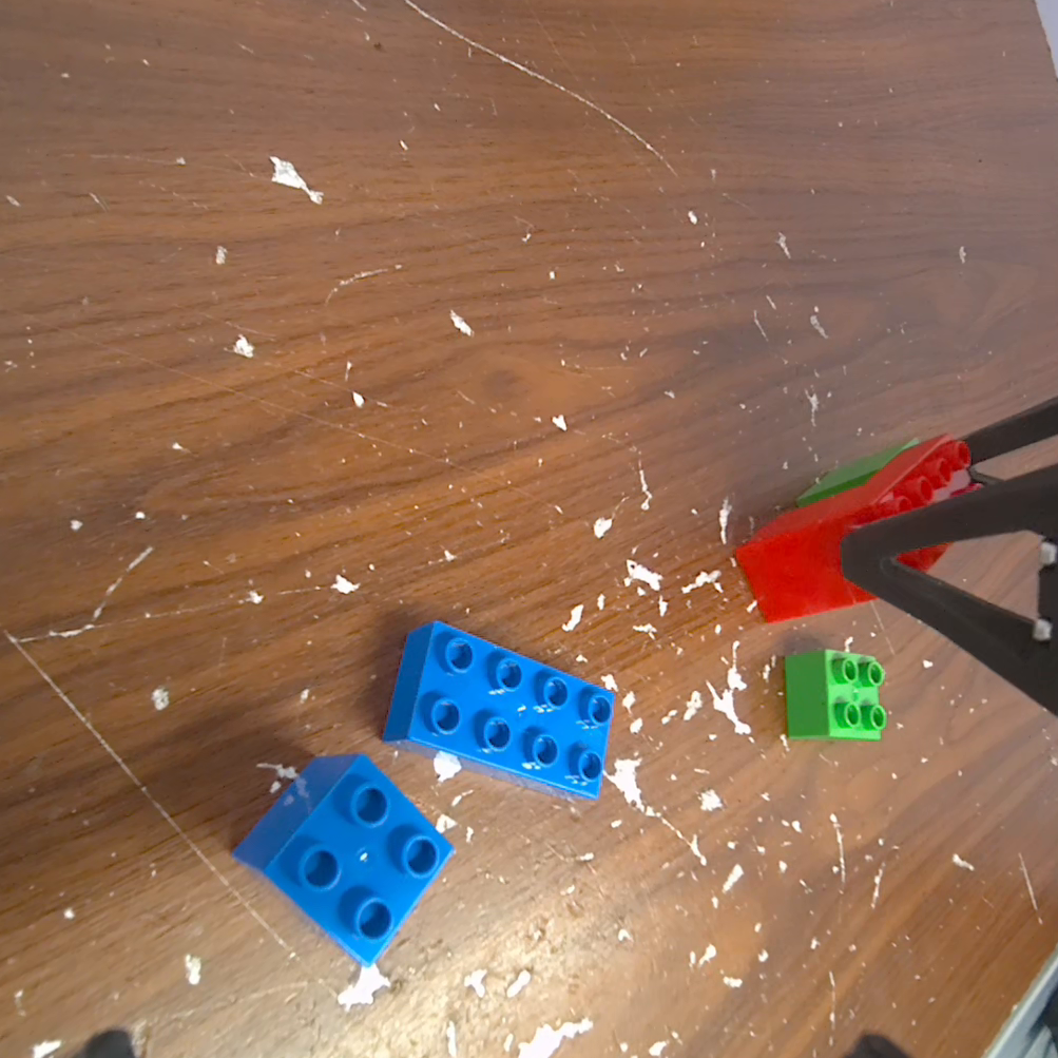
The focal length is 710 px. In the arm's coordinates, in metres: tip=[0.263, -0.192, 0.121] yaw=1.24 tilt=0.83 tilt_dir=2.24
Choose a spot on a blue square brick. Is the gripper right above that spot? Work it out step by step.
Blue square brick: at (344, 844)
Spot straight below the gripper: (326, 932)
Error right in the picture ≈ 0.003 m
Error up in the picture ≈ 0.017 m
Picture right, in the arm's axes = (cos(yaw), sin(yaw)) = (cos(1.24), sin(1.24)) = (0.325, 0.946)
Picture up, in the arm's axes = (-sin(yaw), cos(yaw)) = (-0.946, 0.325)
Move = error right × picture right + error up × picture up = 0.003 × (0.325, 0.946) + 0.017 × (-0.946, 0.325) = (-0.015, 0.008) m
Target = tip + move = (0.263, -0.192) + (-0.015, 0.008) = (0.248, -0.184) m
Distance to move = √((-0.015)² + 0.008²) = 0.017 m
Lined up (within 0.02 m)? 0.017 < 0.02, so yes
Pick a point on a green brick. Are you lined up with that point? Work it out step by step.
Green brick: at (829, 681)
Spot straight below the gripper: (326, 932)
Error right in the picture ≈ 0.202 m
Error up in the picture ≈ 0.063 m
Picture right, in the arm's axes = (cos(yaw), sin(yaw)) = (cos(1.24), sin(1.24)) = (0.325, 0.946)
Picture up, in the arm's axes = (-sin(yaw), cos(yaw)) = (-0.946, 0.325)
Move = error right × picture right + error up × picture up = 0.202 × (0.325, 0.946) + 0.063 × (-0.946, 0.325) = (0.006, 0.212) m
Target = tip + move = (0.263, -0.192) + (0.006, 0.212) = (0.269, 0.020) m
Distance to move = √(0.006² + 0.212²) = 0.212 m
Lined up (within 0.02 m)? 0.212 ≥ 0.02, so no
